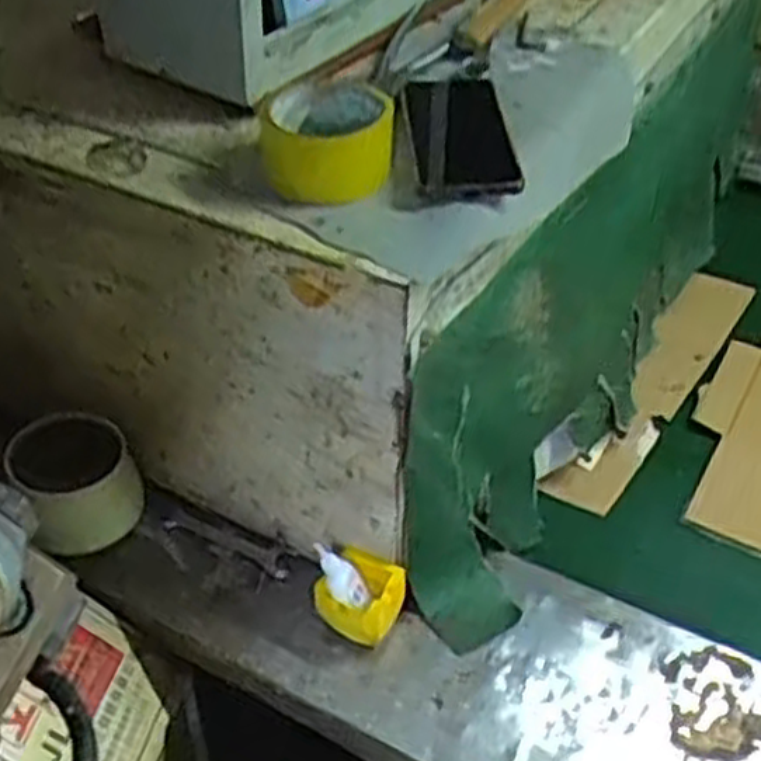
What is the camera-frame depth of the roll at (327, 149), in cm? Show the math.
Edge pixels: (259, 140), (393, 140)
Physical size across the view ≈ 10.0 cm
Apparent size = 393 - 259 = 134 px
Focal length ≈ 1040 px
Distance = focal length × physical size / apparent size = 1040 × 10.0 / 134 = 77.6 cm
